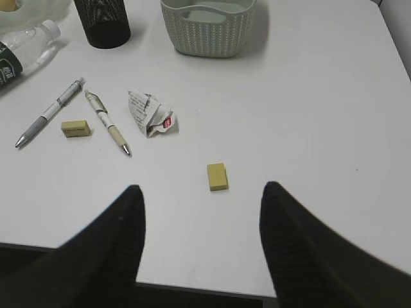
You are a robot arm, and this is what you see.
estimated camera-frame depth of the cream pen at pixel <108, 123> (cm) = 43.7
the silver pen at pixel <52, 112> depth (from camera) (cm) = 45.5
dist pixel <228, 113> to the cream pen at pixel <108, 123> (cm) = 16.9
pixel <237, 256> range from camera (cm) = 33.1
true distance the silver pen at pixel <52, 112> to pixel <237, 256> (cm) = 32.6
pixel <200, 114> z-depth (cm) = 45.4
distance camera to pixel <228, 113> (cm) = 45.5
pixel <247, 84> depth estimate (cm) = 49.2
